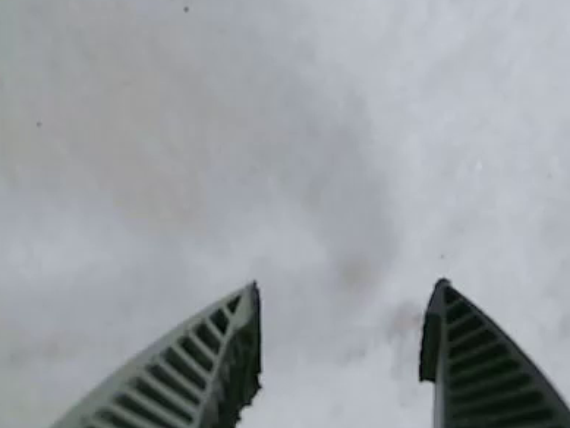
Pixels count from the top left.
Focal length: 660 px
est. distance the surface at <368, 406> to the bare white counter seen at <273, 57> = 3.0 in
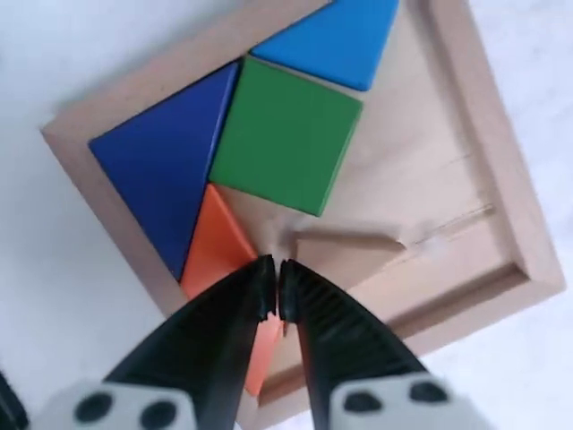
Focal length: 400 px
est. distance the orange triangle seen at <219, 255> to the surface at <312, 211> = 1.2 in
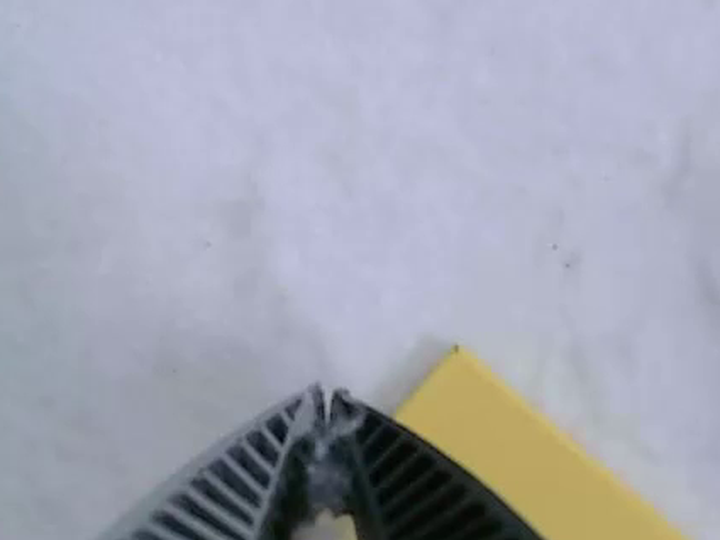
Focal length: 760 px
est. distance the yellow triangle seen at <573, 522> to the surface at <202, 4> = 5.0 in
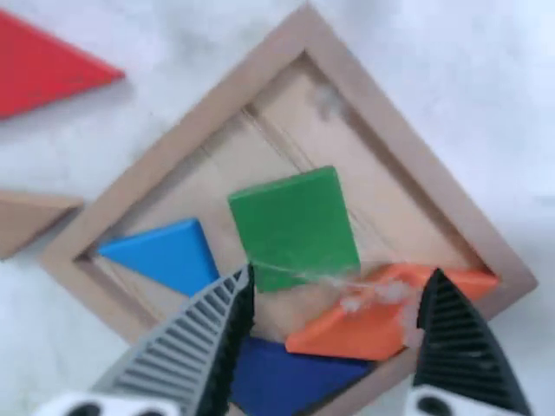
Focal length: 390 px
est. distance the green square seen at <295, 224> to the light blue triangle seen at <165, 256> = 1.8 in
